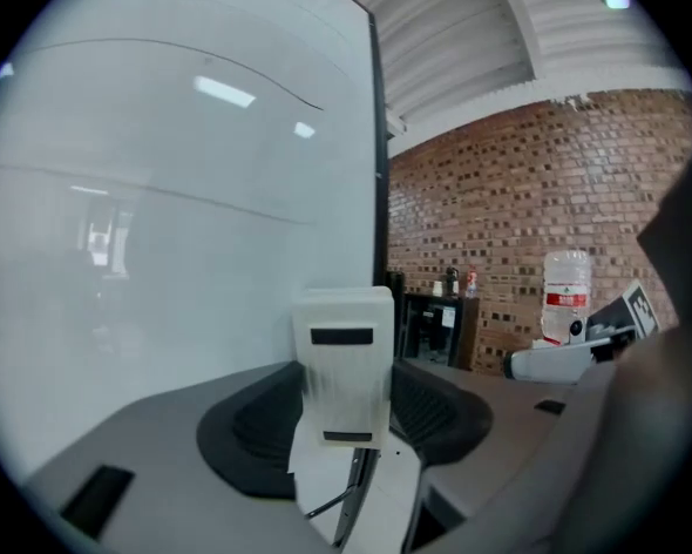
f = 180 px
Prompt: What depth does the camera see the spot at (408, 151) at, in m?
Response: It's 1.676 m away.

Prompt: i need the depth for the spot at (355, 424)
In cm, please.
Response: Its depth is about 8.9 cm.

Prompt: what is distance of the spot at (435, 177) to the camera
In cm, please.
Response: About 144.9 cm.

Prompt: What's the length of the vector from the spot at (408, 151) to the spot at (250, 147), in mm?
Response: Roughly 2216 mm in a straight line.

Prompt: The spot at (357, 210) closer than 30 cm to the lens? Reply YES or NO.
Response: YES.

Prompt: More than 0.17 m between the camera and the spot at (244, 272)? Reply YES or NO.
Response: NO.

